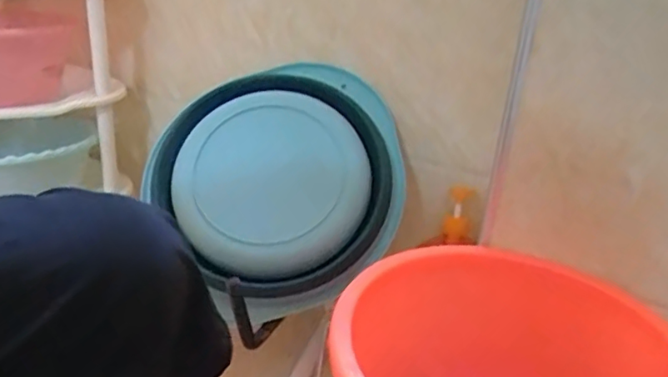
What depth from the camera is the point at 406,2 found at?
837 millimetres

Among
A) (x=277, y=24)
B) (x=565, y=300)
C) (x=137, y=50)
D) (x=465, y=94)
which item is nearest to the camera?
(x=565, y=300)

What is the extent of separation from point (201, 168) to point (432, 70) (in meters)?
0.356

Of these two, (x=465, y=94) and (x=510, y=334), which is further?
(x=465, y=94)

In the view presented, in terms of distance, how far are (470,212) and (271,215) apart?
27.9 centimetres

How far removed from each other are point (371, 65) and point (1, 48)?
64.1cm

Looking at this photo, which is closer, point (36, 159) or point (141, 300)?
point (141, 300)

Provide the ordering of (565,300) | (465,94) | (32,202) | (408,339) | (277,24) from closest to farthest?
(32,202) → (565,300) → (408,339) → (465,94) → (277,24)

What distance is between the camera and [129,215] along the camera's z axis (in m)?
0.403

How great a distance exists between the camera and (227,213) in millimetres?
828

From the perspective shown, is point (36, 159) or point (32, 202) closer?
point (32, 202)

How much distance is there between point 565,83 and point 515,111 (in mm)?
58

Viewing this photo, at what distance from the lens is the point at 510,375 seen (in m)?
0.678

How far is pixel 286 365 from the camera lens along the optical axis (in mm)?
933

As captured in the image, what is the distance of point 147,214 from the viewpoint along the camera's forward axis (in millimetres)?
412

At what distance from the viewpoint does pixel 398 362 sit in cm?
73.0

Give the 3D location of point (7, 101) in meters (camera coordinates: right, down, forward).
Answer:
(-0.561, -0.149, 1.028)

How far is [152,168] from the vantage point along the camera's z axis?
0.875m

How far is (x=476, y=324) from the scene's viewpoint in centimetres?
67.7

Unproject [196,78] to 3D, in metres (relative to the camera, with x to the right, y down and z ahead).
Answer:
(-0.245, -0.195, 1.067)

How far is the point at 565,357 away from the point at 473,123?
0.320m

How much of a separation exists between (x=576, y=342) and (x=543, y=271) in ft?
0.256

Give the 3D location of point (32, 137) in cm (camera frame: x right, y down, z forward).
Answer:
(-55.1, -9.4, 109.4)
